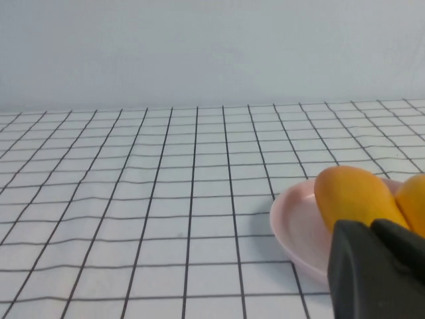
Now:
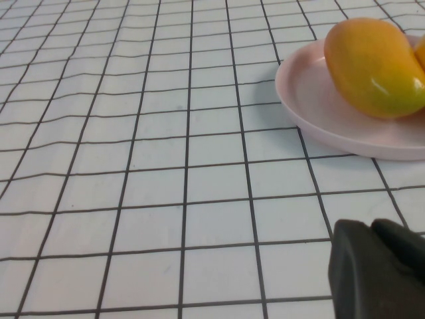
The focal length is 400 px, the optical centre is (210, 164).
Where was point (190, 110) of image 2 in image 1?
[190, 238]
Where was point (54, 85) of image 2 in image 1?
[63, 207]
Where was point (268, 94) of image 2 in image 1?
[263, 226]
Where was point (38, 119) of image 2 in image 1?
[46, 241]
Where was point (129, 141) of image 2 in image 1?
[131, 268]
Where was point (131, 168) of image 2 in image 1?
[130, 296]
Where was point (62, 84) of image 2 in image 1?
[72, 206]
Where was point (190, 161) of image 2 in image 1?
[188, 291]
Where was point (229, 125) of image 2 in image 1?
[226, 255]
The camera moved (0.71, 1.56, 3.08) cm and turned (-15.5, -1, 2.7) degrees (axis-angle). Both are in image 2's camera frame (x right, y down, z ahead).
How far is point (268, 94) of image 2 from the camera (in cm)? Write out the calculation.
In image 1: (263, 226)
Lens distortion: small
With the camera's turn undone = (263, 226) rotated by (15.5, 1, -2.7) degrees = (270, 114)
Disparity in y = 114 - 94 = 20 px
Pixels from centre = 114 - 164 = -50 px
Depth = (focal length * move down - pixels from centre * move ahead) / disparity = (400 * 1.56 - (-50) * 3.08) / 20 = (624 - (-154)) / 20 = 778 / 20 = 38.9 cm
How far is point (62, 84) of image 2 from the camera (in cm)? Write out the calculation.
In image 1: (72, 206)
Lens distortion: small
With the camera's turn undone = (72, 206) rotated by (15.5, 1, -2.7) degrees = (79, 103)
Disparity in y = 103 - 84 = 19 px
Pixels from centre = 103 - 164 = -61 px
Depth = (focal length * move down - pixels from centre * move ahead) / disparity = (400 * 1.56 - (-61) * 3.08) / 19 = (624 - (-187.88)) / 19 = 811.88 / 19 = 42.7 cm
